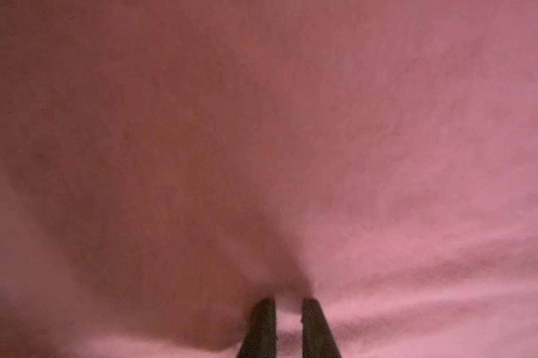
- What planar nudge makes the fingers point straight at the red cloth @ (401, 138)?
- 3.5 cm right, 6.0 cm up
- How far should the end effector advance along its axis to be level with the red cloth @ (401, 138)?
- 1.1 cm
